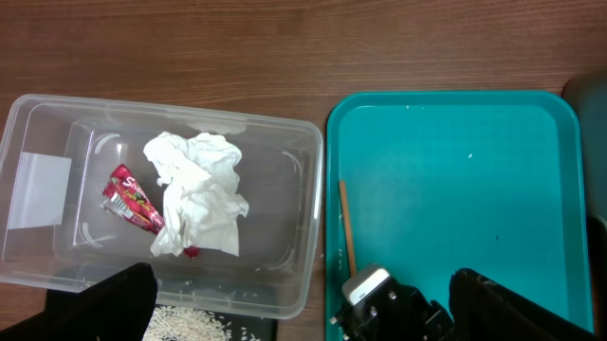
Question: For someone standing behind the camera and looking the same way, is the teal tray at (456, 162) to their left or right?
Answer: right

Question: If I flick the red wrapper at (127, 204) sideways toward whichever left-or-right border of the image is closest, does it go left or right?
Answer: left

